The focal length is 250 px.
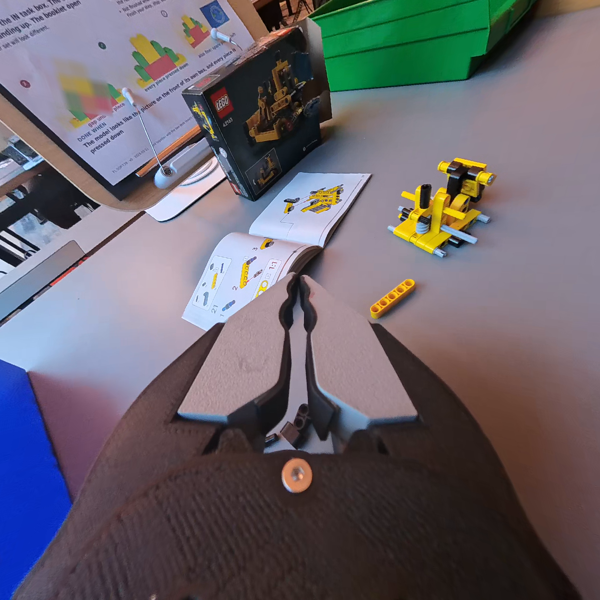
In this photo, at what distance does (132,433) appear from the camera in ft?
0.199

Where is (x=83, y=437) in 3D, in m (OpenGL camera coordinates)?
(-0.176, -0.112, -0.205)

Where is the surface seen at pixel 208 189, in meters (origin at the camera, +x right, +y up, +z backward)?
(-0.143, 0.173, -0.393)

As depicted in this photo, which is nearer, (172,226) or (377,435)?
(377,435)

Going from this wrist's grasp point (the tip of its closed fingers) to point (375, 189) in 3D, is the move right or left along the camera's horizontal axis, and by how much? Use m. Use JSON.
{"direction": "right", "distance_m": 0.082}

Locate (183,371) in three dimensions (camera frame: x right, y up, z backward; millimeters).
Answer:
(-35, -22, -76)

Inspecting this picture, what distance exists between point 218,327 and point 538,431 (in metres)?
0.161

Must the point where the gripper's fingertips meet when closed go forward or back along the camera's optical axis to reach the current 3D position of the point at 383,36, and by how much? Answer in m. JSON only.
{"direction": "forward", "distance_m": 0.207}

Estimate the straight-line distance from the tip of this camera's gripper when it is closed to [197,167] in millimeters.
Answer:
260

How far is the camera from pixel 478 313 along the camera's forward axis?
0.542 ft

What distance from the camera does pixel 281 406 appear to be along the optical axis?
0.075 metres

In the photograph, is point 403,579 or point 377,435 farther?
point 377,435

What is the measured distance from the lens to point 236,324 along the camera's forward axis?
95mm

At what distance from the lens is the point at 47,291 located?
14.52 inches

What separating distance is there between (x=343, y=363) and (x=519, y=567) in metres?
0.050

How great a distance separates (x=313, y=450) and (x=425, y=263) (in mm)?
157

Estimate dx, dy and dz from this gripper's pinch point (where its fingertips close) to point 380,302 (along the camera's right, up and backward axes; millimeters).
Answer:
(59, -16, -31)

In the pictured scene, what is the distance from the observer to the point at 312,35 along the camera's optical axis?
29.7 centimetres

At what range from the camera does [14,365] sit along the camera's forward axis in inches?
10.43

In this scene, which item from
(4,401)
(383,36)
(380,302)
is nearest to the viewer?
(380,302)

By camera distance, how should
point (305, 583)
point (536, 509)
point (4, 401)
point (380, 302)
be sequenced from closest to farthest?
point (305, 583) < point (536, 509) < point (380, 302) < point (4, 401)

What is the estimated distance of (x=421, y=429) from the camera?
6.2 centimetres

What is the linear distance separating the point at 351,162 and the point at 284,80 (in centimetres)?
11.8

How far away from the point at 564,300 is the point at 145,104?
16.81 inches

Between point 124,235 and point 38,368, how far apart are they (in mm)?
216

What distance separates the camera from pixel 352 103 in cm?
41.7
